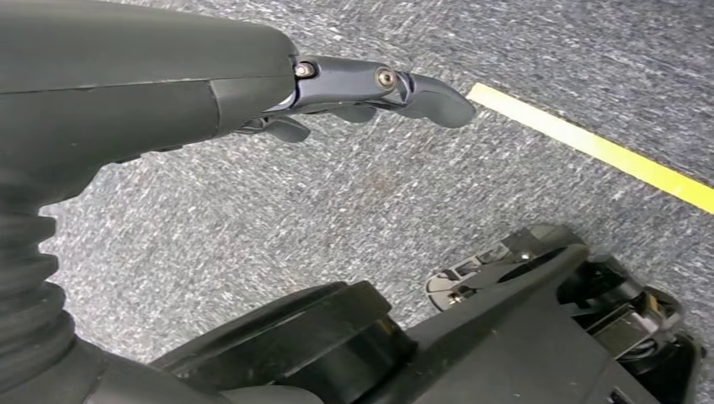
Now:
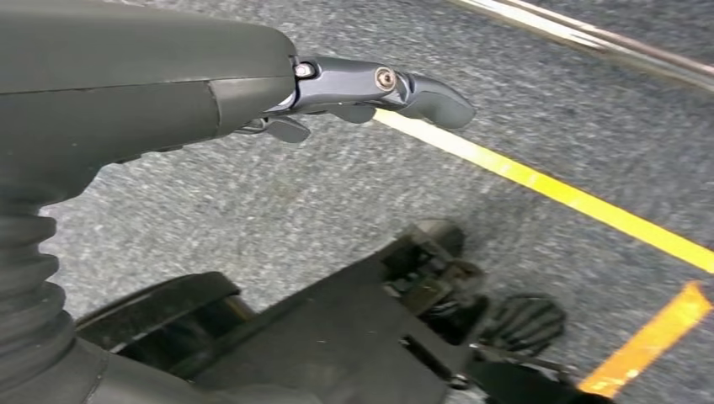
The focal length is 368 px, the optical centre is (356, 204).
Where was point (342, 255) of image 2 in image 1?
[437, 256]
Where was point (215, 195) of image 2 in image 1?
[309, 184]
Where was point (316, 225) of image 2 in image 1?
[412, 223]
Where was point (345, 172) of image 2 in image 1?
[452, 167]
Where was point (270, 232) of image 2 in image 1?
[361, 226]
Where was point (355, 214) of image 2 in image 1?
[458, 213]
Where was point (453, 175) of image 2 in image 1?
[579, 176]
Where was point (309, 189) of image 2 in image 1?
[409, 183]
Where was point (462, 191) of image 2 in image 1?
[588, 195]
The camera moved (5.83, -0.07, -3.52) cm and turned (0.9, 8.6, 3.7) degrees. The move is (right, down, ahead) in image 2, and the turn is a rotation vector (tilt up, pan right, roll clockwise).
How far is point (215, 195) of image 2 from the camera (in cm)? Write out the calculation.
Match in image 1: (309, 184)
Lens distortion: small
With the camera's turn undone = (309, 184) rotated by (-0.9, -8.6, -3.7) degrees = (250, 194)
Disparity in x = 250 − 215 = 35 px
Pixels from centre = 250 − 356 = -106 px
Depth = (focal length × move right − pixels from centre × move ahead) ÷ disparity = (368 × 5.83 − (-106) × (-3.52)) ÷ 35 = (2145.44 − 373.12) ÷ 35 = 1772.32 ÷ 35 = 50.6 cm
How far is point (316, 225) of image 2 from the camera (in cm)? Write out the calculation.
Match in image 1: (412, 223)
Lens distortion: small
With the camera's turn undone = (412, 223) rotated by (-0.9, -8.6, -3.7) degrees = (358, 227)
Disparity in x = 358 − 316 = 42 px
Pixels from centre = 358 − 356 = 2 px
Depth = (focal length × move right − pixels from centre × move ahead) ÷ disparity = (368 × 5.83 − 2 × (-3.52)) ÷ 42 = (2145.44 − (-7.04)) ÷ 42 = 2152.48 ÷ 42 = 51.2 cm
